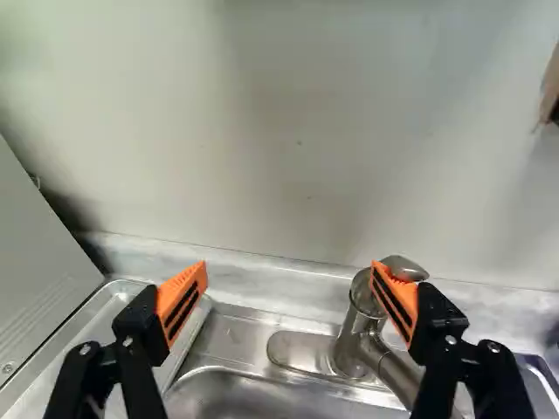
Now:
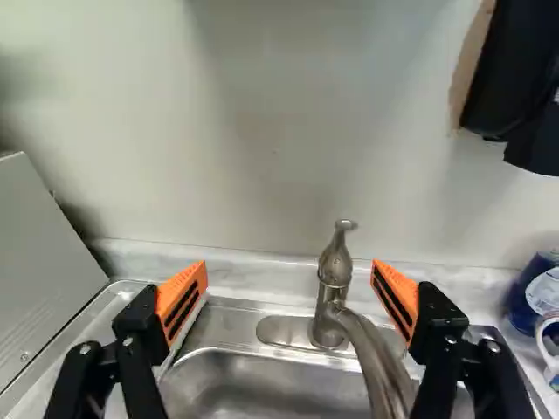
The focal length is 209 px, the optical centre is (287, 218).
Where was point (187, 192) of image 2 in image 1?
[191, 186]
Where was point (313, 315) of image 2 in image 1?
[330, 334]
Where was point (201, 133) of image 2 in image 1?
[209, 114]
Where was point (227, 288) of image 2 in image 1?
[235, 294]
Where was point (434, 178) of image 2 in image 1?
[505, 184]
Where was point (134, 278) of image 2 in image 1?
[133, 278]
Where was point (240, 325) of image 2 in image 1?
[249, 339]
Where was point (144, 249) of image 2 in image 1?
[143, 246]
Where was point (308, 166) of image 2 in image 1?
[343, 160]
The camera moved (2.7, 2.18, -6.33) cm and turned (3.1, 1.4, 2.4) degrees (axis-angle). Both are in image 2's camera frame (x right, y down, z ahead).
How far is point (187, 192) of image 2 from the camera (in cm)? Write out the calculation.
Same point in image 1: (191, 186)
Lens distortion: small
With the camera's turn undone = (191, 186) rotated by (-3.1, -1.4, -2.4) degrees = (184, 201)
Shift in y = 201 − 192 = 9 px, too small to triangulate
Depth ≈ 38.1 cm
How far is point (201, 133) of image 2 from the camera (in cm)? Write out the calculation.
Same point in image 1: (209, 114)
Lens distortion: small
With the camera's turn undone = (209, 114) rotated by (-3.1, -1.4, -2.4) degrees = (201, 130)
Shift in y = 130 − 133 = -3 px, too small to triangulate
Depth ≈ 31.9 cm
